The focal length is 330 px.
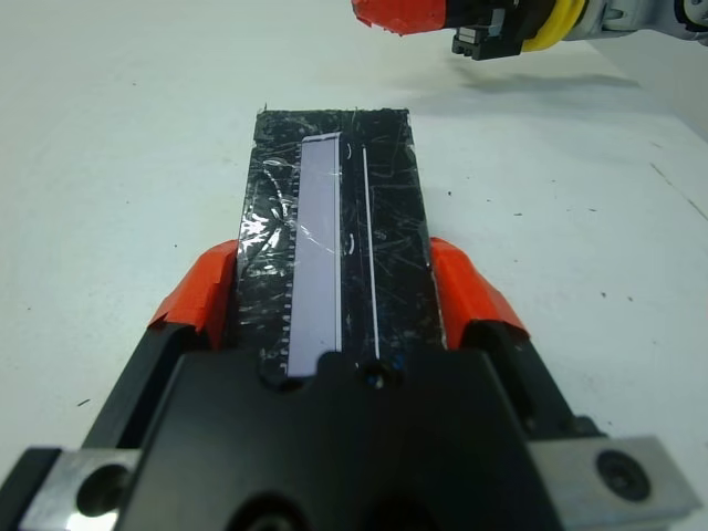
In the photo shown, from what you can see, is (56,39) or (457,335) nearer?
(457,335)

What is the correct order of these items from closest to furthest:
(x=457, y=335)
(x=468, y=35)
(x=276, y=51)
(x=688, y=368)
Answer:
(x=457, y=335) < (x=688, y=368) < (x=468, y=35) < (x=276, y=51)

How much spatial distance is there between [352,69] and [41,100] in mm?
211

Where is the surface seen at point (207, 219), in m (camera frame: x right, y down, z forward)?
(-0.058, -0.027, 0.151)

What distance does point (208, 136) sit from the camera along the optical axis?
7.53 inches

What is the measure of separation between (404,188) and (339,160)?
0.027m

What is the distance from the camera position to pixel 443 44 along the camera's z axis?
0.929 ft

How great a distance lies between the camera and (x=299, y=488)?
4.3 centimetres

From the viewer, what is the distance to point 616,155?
0.625ft

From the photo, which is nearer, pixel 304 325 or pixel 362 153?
pixel 304 325

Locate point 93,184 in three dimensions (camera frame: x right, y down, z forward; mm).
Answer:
(-119, -47, 163)

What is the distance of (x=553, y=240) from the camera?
0.148 m

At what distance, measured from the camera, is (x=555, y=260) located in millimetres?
142

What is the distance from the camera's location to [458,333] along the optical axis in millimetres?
87

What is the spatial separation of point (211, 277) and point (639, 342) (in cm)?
14.9

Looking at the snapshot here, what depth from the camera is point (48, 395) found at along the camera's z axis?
0.339 feet

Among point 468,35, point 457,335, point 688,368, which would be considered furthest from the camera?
point 468,35

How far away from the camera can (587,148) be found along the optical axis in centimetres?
19.3

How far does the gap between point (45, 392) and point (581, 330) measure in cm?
18.4

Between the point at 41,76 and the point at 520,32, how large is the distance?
31.9 centimetres

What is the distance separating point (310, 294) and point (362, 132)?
74 mm

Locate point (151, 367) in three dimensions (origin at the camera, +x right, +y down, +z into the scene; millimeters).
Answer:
(-38, 18, 68)

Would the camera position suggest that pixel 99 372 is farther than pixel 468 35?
No
